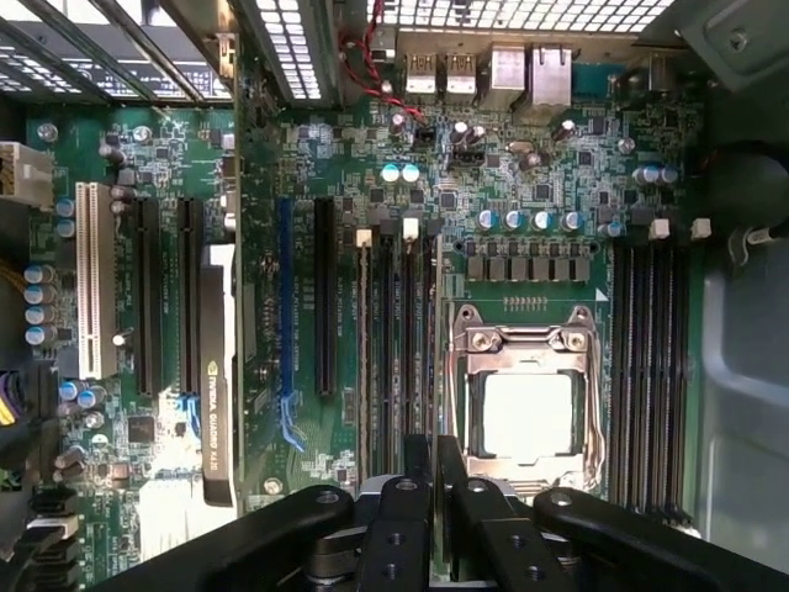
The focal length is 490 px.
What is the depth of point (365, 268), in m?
0.216
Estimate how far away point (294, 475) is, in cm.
23.2
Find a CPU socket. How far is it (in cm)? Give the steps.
Pixel: (524, 382)
Endpoints: (523, 326), (529, 497)
Size in pixels = √((529 − 523)² + (497 − 326)²) = 171 px
Physical size ≈ 8.3 cm
Distance from the camera = focal length × physical size ÷ size in pixels = 490 × 8.3 ÷ 171 = 23.8 cm
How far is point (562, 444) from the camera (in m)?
0.232
